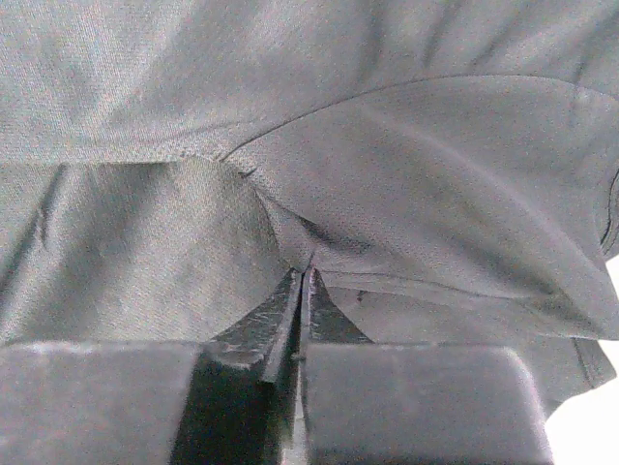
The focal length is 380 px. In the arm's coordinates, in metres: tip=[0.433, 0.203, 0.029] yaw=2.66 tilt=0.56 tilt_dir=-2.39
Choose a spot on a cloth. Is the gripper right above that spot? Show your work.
Cloth: at (420, 150)
Where the gripper would land: (301, 271)
Error right in the image ~ 0.045 m
Error up in the image ~ 0.048 m
Image right, in the arm's axes = (cos(yaw), sin(yaw)) = (cos(2.66), sin(2.66)) = (-0.886, 0.463)
Image up, in the arm's axes = (-sin(yaw), cos(yaw)) = (-0.463, -0.886)
Move = error right * image right + error up * image up = 0.045 * (-0.886, 0.463) + 0.048 * (-0.463, -0.886) = (-0.062, -0.022) m
New position = tip + move = (0.433, 0.203) + (-0.062, -0.022) = (0.371, 0.181) m
Distance to move = sqrt((-0.062)**2 + (-0.022)**2) = 0.066 m
Lined up (within 0.02 m)? 0.066 >= 0.02, so no
